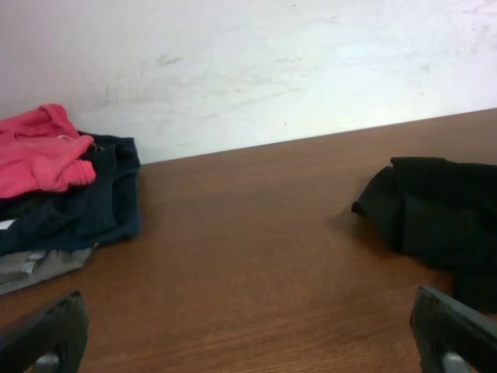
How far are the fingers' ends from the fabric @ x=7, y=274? Around 36.4 centimeters.
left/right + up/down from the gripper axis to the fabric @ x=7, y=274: Left 25.6 centimeters / down 16.3 centimeters.
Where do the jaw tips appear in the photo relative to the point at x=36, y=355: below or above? Above.
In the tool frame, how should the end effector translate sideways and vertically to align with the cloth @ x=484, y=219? Right 24.5 centimeters / down 11.2 centimeters.
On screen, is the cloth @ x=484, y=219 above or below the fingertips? Above.
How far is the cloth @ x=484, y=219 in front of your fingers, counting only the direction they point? Around 23.0 centimeters.
